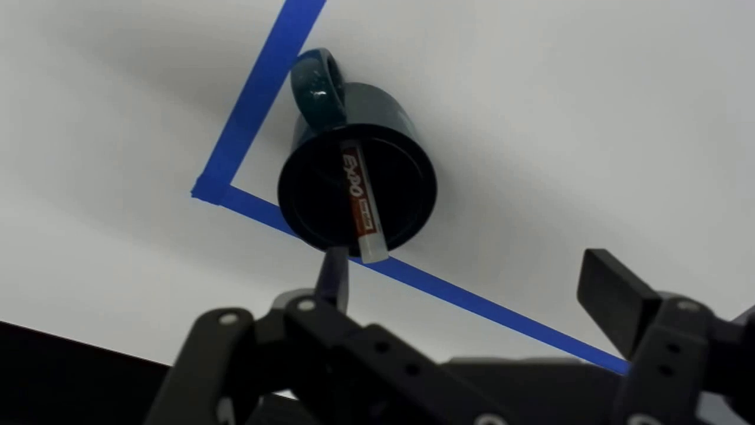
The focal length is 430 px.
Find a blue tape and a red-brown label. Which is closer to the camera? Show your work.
Blue tape: pixel (213, 189), depth ~ 37.2 cm
Red-brown label: pixel (352, 164), depth ~ 30.5 cm
Comparison: 30.5 < 37.2
Closer to the camera: red-brown label
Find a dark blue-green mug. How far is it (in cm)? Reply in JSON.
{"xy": [350, 111], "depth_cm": 27.5}
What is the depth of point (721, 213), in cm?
44.0
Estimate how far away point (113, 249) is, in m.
0.398
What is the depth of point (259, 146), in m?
0.353
